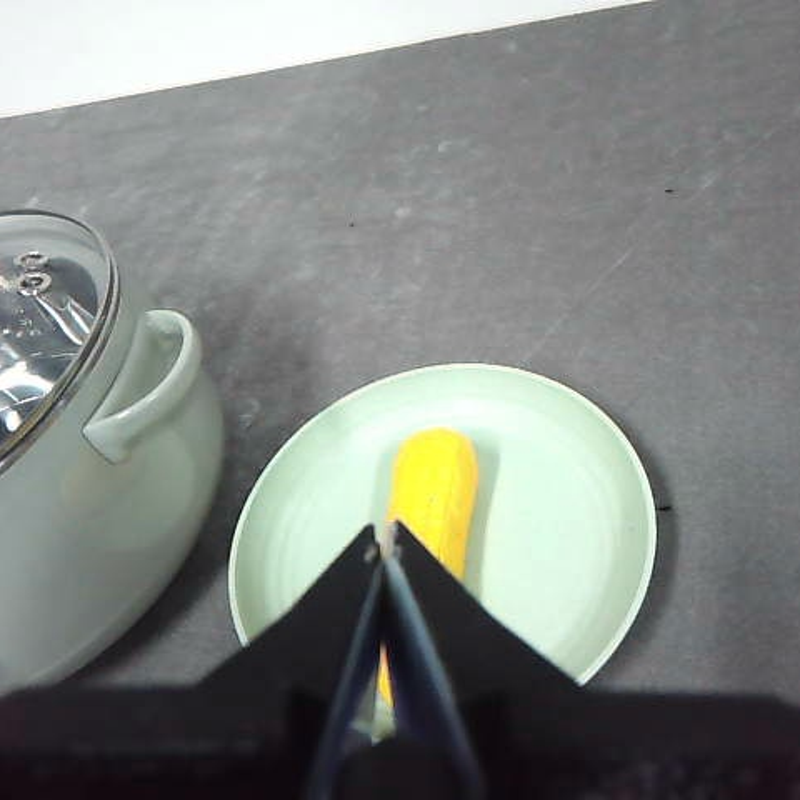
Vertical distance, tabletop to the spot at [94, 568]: 2.7 in
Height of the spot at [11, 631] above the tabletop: 2.9 in
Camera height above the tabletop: 12.5 in
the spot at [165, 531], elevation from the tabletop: 1.9 in
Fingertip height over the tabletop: 8.1 in
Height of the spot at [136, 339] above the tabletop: 4.8 in
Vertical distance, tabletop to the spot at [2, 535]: 4.5 in
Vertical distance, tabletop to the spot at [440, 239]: 0.0 in
